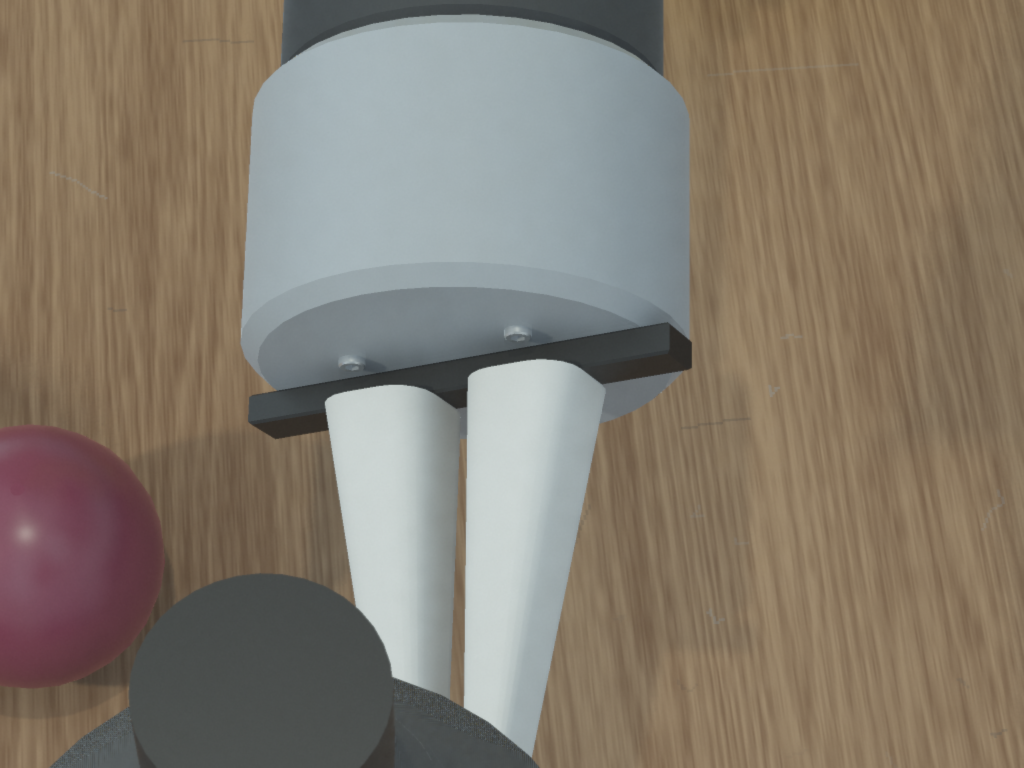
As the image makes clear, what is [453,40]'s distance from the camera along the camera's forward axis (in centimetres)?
57.3

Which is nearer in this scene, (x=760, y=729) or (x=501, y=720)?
(x=501, y=720)

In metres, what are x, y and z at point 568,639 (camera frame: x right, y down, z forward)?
(0.013, 0.057, 0.723)

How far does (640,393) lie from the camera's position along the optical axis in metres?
0.61

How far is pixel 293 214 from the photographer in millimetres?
576

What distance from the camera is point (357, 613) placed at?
1.225 ft

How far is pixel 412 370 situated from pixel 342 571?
0.15 meters

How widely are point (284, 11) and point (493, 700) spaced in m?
0.14

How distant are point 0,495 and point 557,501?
15.4 centimetres

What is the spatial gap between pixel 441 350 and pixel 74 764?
0.17 meters

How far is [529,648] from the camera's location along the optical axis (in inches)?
22.23

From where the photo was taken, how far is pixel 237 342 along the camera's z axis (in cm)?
76.4

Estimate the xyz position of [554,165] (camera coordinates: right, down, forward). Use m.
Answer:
(0.007, -0.038, 0.568)

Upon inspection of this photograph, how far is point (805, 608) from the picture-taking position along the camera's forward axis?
2.389 ft

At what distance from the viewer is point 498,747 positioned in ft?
1.44

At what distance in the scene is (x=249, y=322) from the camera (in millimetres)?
584

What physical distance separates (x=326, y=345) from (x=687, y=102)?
23.9cm

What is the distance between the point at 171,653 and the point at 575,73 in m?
0.23

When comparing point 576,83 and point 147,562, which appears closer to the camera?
point 576,83

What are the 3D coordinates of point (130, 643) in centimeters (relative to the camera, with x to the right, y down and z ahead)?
(-8.2, 5.6, 69.8)
